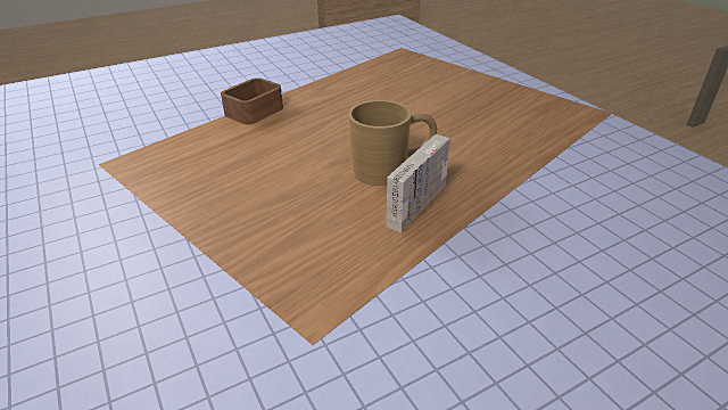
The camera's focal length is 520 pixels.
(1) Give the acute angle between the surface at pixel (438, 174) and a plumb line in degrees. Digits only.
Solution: 0
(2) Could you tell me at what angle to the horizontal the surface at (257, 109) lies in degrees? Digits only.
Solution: 90
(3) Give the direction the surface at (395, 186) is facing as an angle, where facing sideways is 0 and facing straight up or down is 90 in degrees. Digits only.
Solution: 1
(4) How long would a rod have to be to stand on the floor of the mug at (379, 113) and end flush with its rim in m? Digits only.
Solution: 0.072
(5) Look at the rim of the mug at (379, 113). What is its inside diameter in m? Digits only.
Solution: 0.067
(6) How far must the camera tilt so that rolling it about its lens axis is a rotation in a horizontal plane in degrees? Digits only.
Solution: 54
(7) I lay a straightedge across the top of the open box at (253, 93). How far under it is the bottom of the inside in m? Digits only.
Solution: 0.030
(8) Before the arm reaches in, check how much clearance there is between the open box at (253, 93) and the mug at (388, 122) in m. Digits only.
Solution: 0.191
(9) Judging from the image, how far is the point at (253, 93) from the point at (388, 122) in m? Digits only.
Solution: 0.277
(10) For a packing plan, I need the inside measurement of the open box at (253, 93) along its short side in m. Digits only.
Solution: 0.051
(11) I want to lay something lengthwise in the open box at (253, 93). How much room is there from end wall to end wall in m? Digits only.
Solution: 0.069
